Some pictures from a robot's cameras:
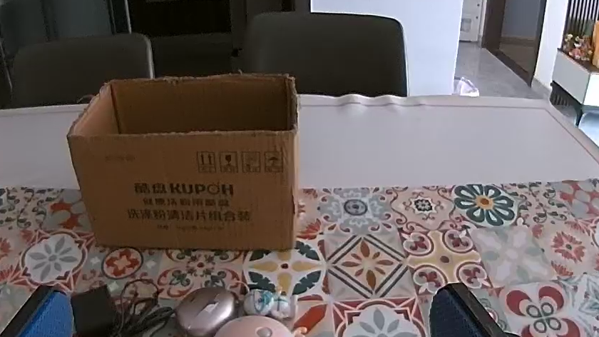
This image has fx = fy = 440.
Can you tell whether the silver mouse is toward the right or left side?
left
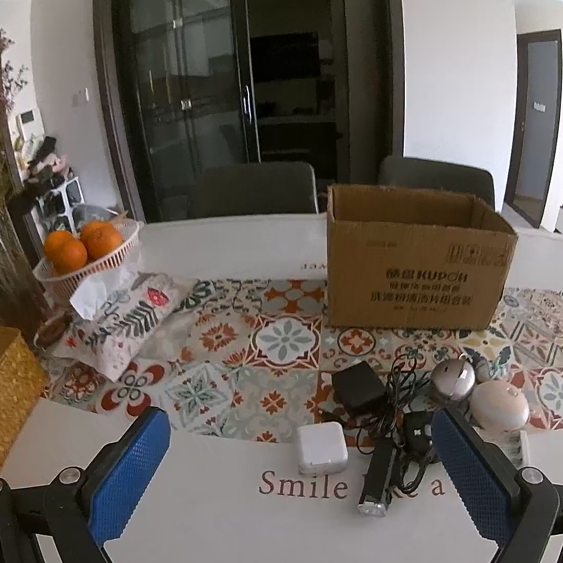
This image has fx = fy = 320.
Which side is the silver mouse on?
right
